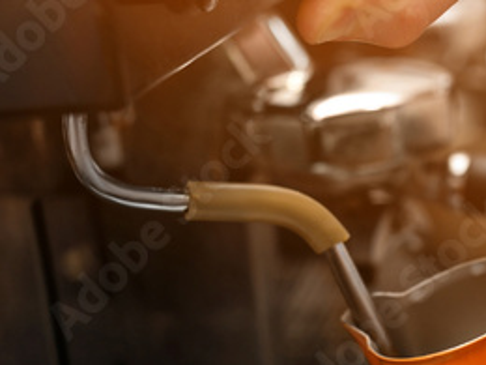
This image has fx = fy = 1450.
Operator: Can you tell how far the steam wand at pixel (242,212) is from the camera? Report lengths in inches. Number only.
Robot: 19
